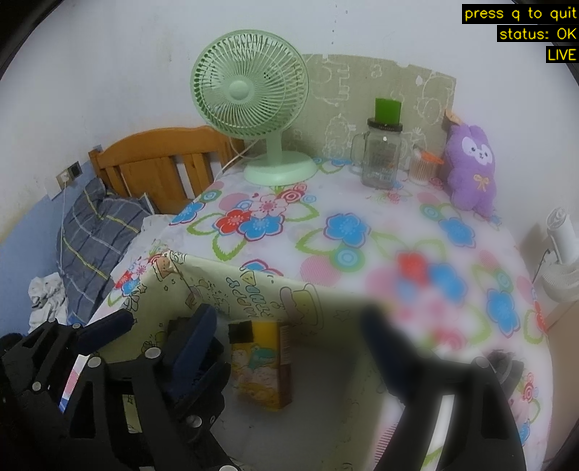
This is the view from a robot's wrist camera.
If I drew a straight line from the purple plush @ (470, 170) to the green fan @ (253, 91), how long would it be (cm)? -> About 44.9 cm.
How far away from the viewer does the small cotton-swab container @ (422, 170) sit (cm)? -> About 41.8 cm.
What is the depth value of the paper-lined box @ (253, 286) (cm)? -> About 16.2 cm.
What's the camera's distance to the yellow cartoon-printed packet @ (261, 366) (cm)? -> About 15.3 cm.
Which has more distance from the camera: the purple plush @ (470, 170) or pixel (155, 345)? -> The purple plush @ (470, 170).
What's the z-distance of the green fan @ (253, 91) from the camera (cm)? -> About 28.7 cm.
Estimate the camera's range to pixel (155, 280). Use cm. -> About 16.8 cm.
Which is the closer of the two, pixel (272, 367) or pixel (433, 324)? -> Pixel (272, 367).
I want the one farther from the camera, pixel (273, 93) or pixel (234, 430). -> Pixel (273, 93).
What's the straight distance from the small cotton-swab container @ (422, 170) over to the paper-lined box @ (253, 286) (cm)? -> About 46.4 cm.
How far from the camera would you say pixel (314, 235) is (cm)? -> About 33.3 cm.
